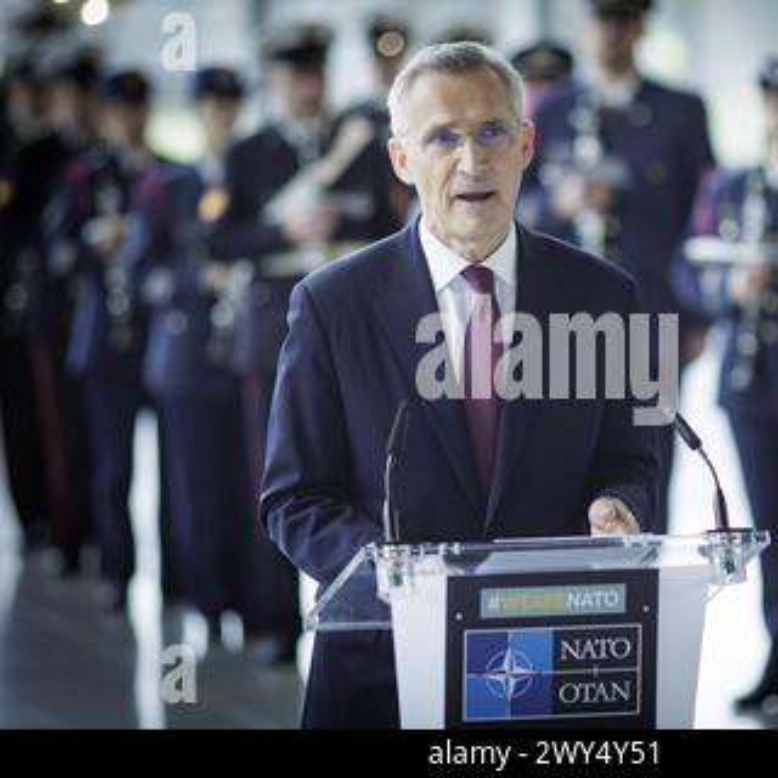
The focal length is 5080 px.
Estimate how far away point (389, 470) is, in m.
5.861
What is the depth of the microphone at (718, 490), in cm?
595.3
